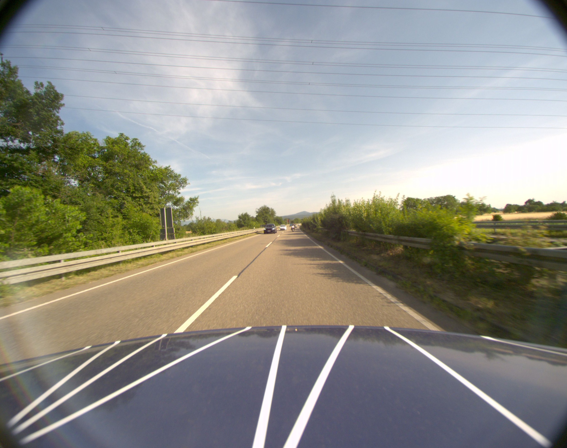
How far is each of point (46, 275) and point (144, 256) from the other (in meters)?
3.65

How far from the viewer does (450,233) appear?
4568 millimetres

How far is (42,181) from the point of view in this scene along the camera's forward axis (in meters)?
15.3

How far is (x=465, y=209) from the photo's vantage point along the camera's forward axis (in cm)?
498

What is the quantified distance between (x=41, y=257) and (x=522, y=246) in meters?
14.5

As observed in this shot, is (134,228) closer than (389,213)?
No

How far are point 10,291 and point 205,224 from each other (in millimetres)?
23973

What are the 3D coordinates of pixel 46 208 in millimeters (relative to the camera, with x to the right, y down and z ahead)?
(-10109, -753, 8464)

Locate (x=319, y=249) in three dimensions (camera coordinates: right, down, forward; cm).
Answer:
(226, 147, 1270)

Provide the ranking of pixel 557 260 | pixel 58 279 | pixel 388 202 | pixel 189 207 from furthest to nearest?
pixel 189 207 → pixel 388 202 → pixel 58 279 → pixel 557 260

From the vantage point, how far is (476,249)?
4100mm

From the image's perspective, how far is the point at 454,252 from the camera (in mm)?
4339

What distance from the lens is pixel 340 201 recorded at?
639 inches

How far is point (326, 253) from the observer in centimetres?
1078

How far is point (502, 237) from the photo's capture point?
4.02 m

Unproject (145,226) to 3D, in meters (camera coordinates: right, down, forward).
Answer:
(-10.20, 0.05, 14.58)

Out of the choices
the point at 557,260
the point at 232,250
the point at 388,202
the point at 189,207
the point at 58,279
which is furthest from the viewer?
the point at 189,207

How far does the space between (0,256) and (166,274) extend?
654cm

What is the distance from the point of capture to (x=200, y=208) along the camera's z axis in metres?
28.3

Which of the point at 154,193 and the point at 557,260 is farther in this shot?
the point at 154,193

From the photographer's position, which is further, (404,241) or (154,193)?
(154,193)

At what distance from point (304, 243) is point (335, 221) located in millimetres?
3617

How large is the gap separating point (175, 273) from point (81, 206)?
17.8m
